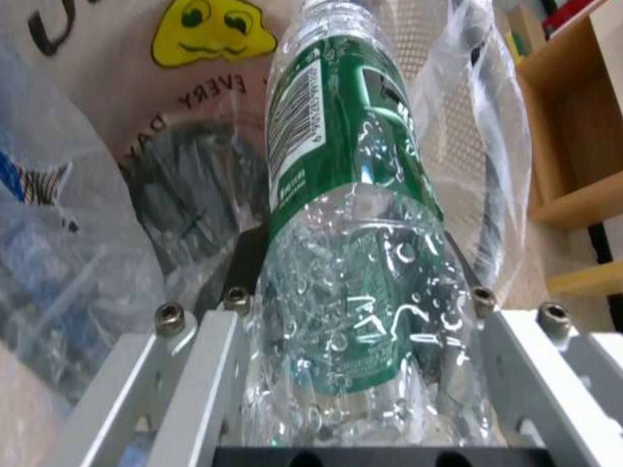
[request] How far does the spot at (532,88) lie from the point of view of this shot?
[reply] 114.9 cm
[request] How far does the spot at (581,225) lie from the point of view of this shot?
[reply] 115.5 cm
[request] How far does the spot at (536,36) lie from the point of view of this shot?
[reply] 137.1 cm
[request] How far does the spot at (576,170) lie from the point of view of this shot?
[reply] 114.2 cm
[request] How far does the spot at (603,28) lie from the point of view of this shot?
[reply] 92.7 cm
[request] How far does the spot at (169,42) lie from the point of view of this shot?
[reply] 24.7 cm
